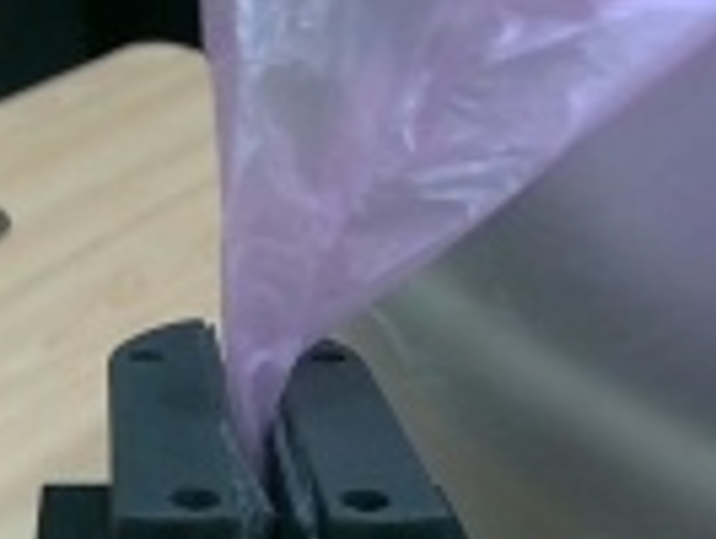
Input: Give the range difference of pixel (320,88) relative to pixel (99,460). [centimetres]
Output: -28.8 centimeters.
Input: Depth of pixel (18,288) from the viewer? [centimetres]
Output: 47.9 centimeters.
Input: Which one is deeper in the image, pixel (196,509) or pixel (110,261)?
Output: Pixel (110,261).
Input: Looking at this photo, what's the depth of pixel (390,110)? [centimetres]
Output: 10.3 centimeters.
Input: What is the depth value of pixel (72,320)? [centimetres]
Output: 46.5 centimeters.
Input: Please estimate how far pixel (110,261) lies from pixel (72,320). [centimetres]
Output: 4.9 centimeters.
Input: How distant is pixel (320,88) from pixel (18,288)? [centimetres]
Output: 40.1 centimeters.
